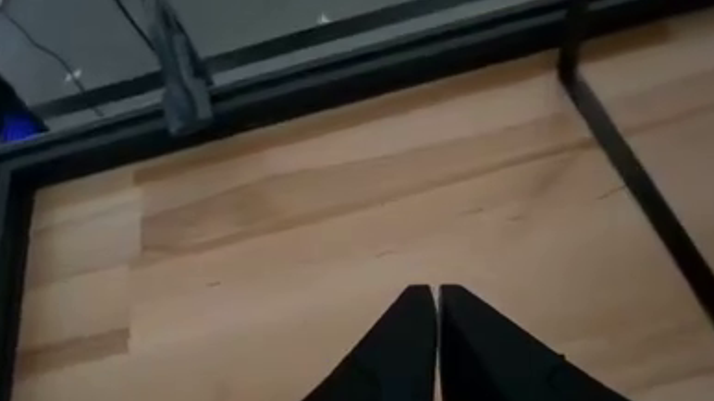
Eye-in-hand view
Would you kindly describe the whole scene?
A bare, light wooden surface with visible grain fills most of the view, bordered by black bars at the top and left, with another black bar on the right. The two dark gripper fingers reach in from the bottom, close together. Beyond the top bar is a grey area with thin dark cables, and a bit of blue shows at the left edge.
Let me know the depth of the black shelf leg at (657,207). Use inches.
10.2 inches
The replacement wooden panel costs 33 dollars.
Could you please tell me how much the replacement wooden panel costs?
33 dollars
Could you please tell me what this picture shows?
It shows a light wooden surface with a black frame around its edges, seen from above a dark gripper.
